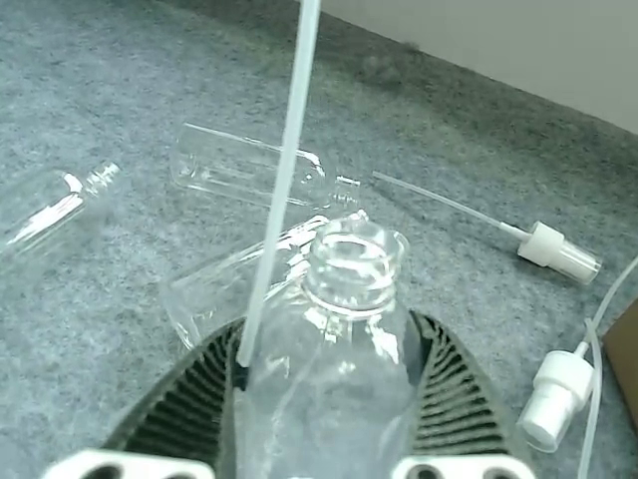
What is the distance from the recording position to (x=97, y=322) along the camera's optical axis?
0.218 m

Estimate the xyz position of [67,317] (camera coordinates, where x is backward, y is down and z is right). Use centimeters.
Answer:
(-21.8, 3.7, -12.8)

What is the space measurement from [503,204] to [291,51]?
0.259 m

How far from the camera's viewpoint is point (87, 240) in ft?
0.828

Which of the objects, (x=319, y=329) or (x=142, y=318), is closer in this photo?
(x=319, y=329)

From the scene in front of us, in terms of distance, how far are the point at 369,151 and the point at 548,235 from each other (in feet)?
0.460

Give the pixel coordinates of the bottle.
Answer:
[340, 394]

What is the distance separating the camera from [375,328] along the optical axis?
111mm

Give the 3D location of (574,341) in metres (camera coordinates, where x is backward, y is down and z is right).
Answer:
(-0.240, 0.054, 0.129)

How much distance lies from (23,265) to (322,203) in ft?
0.559

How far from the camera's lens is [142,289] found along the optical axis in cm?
23.3

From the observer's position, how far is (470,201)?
12.28 inches

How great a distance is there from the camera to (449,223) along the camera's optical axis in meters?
0.294

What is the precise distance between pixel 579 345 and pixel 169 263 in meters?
0.218

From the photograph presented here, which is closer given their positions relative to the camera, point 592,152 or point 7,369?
point 7,369

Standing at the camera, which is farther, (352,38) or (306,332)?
(352,38)

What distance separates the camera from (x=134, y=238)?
257mm

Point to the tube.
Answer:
[282,181]

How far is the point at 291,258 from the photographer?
255mm
